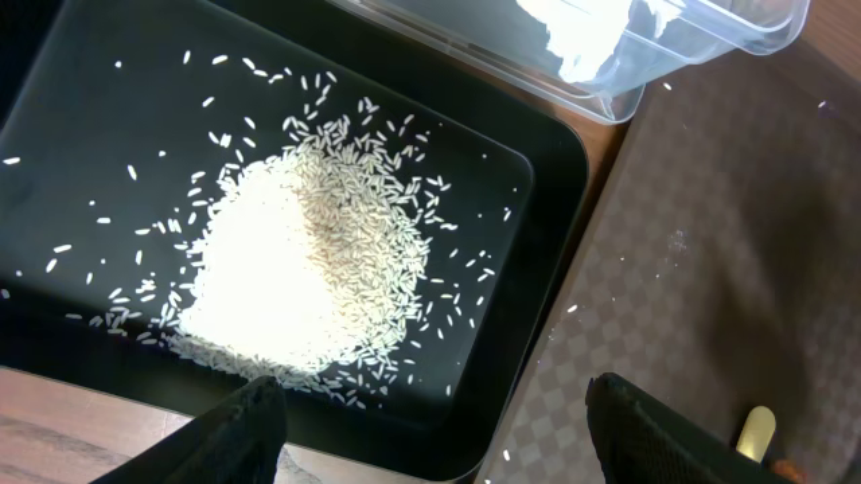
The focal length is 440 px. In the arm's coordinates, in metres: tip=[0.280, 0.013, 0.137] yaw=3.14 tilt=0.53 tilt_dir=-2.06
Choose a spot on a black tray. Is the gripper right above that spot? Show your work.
Black tray: at (100, 114)
Going straight down, the gripper lands at: (360, 308)
Error right in the image: about -0.122 m
Error up in the image: about 0.093 m
Image right, in the arm's axes = (cos(yaw), sin(yaw)) = (cos(3.14), sin(3.14)) = (-1.000, 0.002)
Image up, in the arm's axes = (-sin(yaw), cos(yaw)) = (-0.002, -1.000)
Move = error right * image right + error up * image up = -0.122 * (-1.000, 0.002) + 0.093 * (-0.002, -1.000) = (0.122, -0.093) m
New position = tip + move = (0.280, 0.013) + (0.122, -0.093) = (0.402, -0.080) m
Length of the move = sqrt(0.122^2 + (-0.093)^2) = 0.153 m
Lined up (within 0.02 m)? 0.153 >= 0.02, so no
